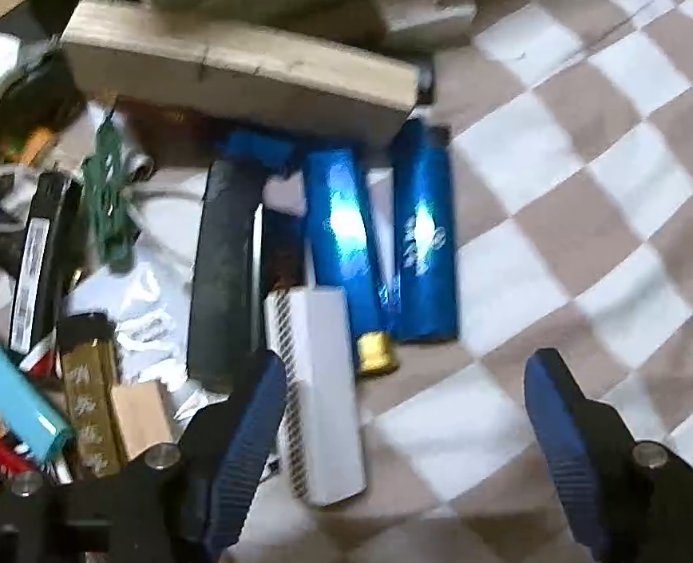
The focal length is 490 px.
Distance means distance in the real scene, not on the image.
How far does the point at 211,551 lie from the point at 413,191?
0.426 feet

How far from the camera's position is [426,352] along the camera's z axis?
16.5cm

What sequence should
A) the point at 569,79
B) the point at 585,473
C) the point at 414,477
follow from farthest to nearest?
the point at 569,79 > the point at 414,477 > the point at 585,473

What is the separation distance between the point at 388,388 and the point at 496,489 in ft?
0.175

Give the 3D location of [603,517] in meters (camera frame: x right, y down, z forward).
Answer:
(0.039, 0.039, 0.064)

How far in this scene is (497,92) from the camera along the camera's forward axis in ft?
0.595

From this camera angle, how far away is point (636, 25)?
0.591 ft

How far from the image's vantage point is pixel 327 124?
16.3cm

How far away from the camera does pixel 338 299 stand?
162 millimetres

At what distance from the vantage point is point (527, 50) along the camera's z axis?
18.3 cm

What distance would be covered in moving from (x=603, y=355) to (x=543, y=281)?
0.036 meters

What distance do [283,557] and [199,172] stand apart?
14.4cm

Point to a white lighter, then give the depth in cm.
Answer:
(319, 390), 15.7 cm

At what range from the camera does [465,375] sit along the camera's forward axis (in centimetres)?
16.2

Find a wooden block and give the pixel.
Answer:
[239,71]

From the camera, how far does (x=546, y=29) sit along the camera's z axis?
0.605 ft

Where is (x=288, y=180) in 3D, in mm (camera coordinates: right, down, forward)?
(-22, -36, 176)

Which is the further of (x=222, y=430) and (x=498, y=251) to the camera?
(x=498, y=251)
